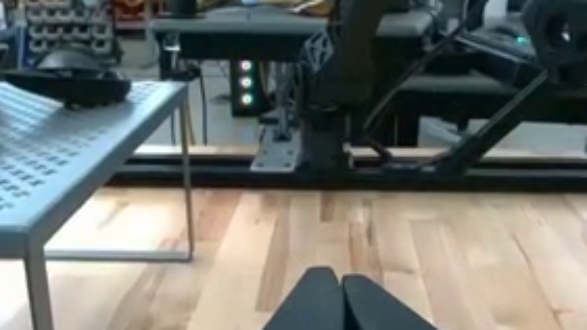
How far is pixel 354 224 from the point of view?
696mm

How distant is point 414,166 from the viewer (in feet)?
2.717

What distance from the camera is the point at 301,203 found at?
750 mm

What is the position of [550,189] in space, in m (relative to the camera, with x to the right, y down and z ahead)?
(0.306, 0.029, 0.809)

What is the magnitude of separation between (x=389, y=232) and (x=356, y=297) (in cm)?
58.7

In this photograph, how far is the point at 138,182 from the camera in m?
0.817

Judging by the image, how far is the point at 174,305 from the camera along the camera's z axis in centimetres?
53.4

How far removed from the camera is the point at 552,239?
665 mm

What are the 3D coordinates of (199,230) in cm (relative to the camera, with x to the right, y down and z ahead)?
(-9.5, 6.6, 67.8)

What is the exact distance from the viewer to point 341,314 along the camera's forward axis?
88mm

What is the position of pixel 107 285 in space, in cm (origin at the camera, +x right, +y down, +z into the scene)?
(-15.8, 10.2, 56.9)

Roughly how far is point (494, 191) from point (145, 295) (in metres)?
0.450

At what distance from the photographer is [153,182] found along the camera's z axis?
0.818 meters

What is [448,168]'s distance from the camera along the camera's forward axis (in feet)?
2.666
